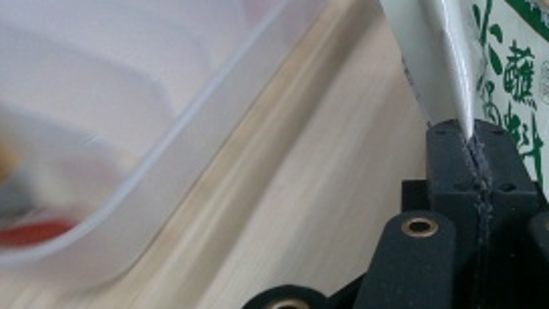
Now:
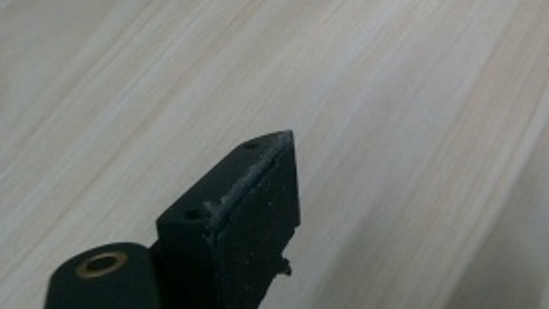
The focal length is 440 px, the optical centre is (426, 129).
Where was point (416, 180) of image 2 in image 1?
out of view
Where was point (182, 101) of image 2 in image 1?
out of view
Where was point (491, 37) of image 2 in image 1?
out of view
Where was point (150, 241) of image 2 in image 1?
out of view
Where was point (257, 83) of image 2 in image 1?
out of view
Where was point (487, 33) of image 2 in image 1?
out of view
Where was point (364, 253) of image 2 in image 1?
out of view
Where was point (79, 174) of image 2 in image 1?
out of view
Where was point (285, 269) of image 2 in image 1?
out of view
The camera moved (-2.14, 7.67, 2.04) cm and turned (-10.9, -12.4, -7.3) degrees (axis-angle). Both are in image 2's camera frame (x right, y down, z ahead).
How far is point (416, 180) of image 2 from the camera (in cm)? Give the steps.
Same point in image 1: out of view, so can't triangulate
Estimated depth: about 13.8 cm
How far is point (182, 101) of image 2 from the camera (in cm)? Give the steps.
Same point in image 1: out of view, so can't triangulate
Estimated depth: about 14.4 cm
